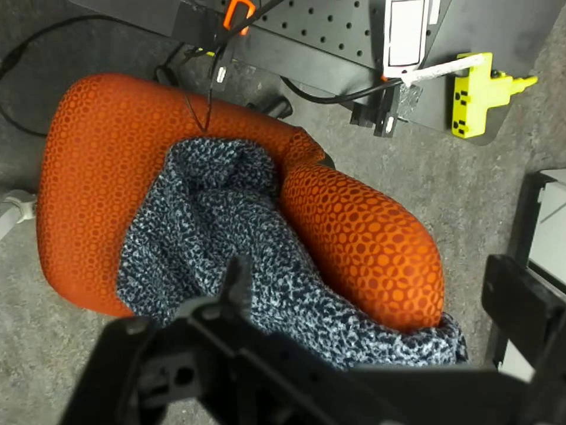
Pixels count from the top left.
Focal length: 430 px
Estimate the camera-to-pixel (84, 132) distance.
0.825 meters
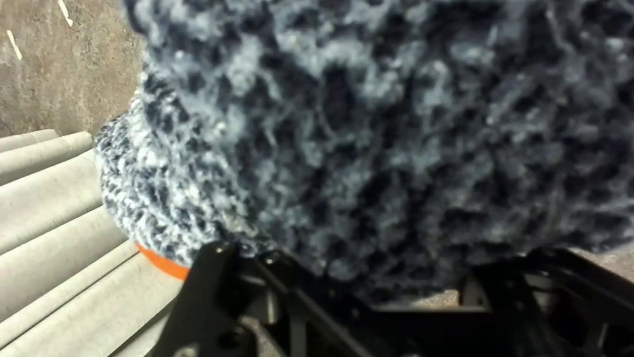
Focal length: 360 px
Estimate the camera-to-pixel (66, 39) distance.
1.606 meters
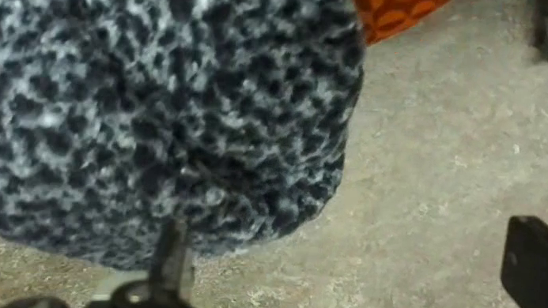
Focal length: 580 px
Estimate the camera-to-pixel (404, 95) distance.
1.195 meters
